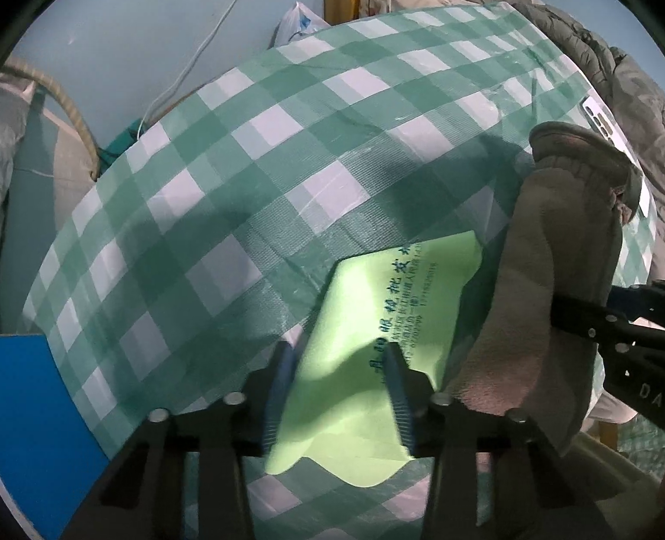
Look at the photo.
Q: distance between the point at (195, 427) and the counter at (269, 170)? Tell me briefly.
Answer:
Estimated: 12.7 centimeters.
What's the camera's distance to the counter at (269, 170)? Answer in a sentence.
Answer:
I'd estimate 13.7 centimeters.
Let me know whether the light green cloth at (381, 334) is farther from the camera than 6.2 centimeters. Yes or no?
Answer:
Yes.
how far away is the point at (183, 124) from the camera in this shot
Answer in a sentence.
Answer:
I'd estimate 14.1 centimeters.
